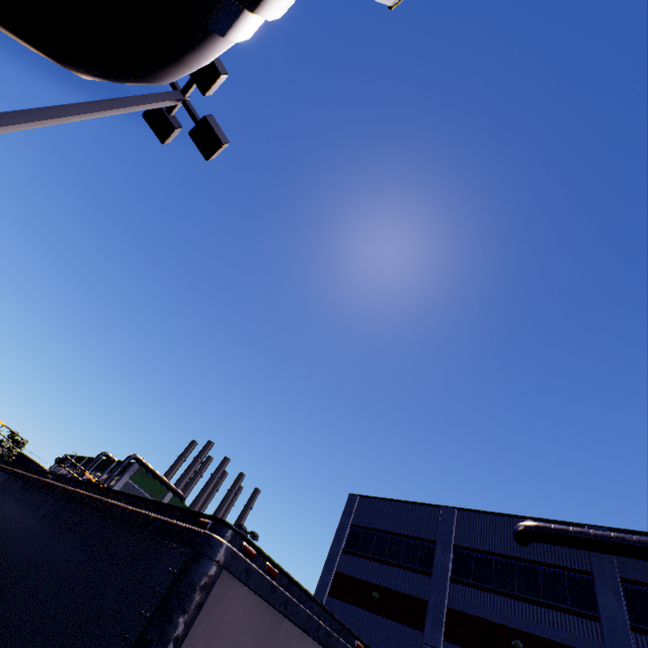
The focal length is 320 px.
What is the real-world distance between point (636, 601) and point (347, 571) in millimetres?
15590

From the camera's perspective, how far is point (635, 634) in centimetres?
1419

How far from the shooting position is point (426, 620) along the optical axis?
1814 cm

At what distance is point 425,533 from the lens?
72.3ft

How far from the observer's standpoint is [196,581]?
207cm

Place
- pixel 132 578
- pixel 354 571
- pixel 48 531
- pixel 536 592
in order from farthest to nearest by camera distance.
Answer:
pixel 354 571, pixel 536 592, pixel 48 531, pixel 132 578

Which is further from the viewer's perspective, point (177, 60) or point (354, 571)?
point (354, 571)

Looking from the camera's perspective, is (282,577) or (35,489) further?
(35,489)

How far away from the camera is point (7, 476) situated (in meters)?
6.57

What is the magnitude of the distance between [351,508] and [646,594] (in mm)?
17131

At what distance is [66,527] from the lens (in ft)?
11.4

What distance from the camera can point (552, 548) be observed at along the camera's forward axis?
17.9 meters

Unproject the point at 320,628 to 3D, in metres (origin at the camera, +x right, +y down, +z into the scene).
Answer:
(-0.03, 2.52, 2.69)

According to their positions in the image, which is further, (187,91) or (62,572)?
(187,91)

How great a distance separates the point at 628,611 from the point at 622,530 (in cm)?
353

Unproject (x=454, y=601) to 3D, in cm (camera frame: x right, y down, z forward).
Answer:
(735, 1571, 1831)

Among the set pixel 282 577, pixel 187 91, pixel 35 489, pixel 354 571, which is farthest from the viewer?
pixel 354 571

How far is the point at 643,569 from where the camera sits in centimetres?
1556

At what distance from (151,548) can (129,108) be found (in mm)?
6876

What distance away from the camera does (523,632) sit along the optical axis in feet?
52.4

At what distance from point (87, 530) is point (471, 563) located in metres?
23.3

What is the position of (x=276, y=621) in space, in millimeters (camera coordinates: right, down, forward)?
(-351, 2214, 2414)

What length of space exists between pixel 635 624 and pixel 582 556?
113 inches
